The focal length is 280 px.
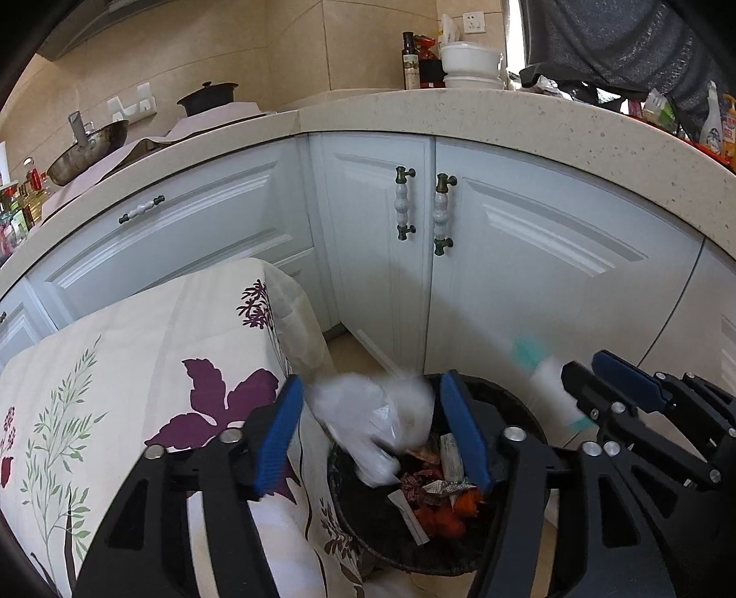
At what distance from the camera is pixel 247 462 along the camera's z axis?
69 mm

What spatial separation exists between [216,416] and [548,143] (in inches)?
13.36

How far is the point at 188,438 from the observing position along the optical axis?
14.3 centimetres

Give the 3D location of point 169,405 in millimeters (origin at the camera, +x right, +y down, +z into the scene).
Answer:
(-151, 73, 163)

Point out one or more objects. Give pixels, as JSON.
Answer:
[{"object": "plastic bag", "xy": [373, 414]}]

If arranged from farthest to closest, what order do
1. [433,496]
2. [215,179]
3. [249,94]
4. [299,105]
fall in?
[249,94] > [299,105] > [215,179] > [433,496]

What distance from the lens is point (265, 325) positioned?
0.763 ft

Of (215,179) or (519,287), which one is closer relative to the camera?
(519,287)

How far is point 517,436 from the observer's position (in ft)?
0.237

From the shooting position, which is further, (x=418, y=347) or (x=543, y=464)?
(x=418, y=347)

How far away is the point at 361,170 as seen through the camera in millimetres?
481

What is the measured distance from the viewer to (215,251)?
0.590m

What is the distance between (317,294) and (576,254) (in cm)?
73.7

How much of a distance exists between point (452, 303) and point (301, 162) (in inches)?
19.28

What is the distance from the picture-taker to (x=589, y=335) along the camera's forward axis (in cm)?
25.1

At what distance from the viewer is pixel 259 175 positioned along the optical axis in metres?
0.566

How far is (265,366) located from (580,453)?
19.5 cm

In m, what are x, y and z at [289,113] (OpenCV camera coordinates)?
(-0.185, -0.440, 0.504)
